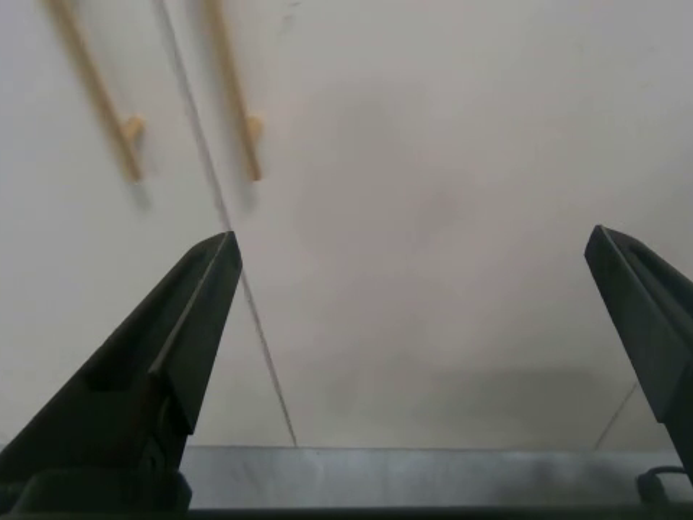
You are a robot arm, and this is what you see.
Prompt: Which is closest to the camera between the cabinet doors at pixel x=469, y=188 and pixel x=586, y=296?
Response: the cabinet doors at pixel x=469, y=188

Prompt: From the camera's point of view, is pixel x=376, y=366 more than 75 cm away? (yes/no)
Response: no

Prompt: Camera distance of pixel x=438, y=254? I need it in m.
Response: about 0.385 m

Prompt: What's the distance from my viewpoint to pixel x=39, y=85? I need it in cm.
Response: about 29.9 cm

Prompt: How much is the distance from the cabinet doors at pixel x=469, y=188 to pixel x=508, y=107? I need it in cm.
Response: about 6.5 cm

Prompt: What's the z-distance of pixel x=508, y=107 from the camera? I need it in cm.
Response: about 29.0 cm

